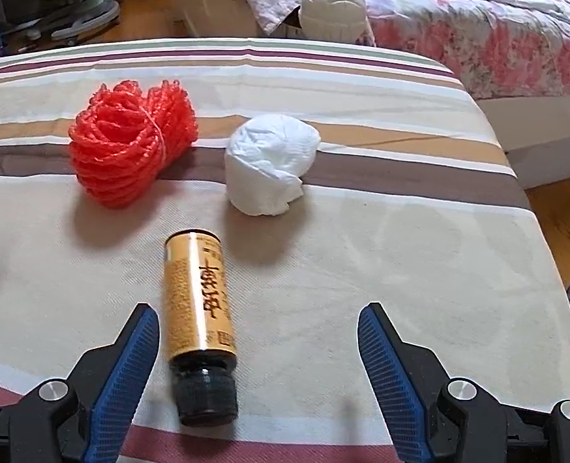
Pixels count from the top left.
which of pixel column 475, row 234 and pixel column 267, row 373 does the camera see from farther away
pixel column 475, row 234

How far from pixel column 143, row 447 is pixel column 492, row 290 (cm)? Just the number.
15.6

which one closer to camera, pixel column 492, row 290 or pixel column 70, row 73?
pixel column 492, row 290

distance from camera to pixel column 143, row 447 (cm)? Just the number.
11.3

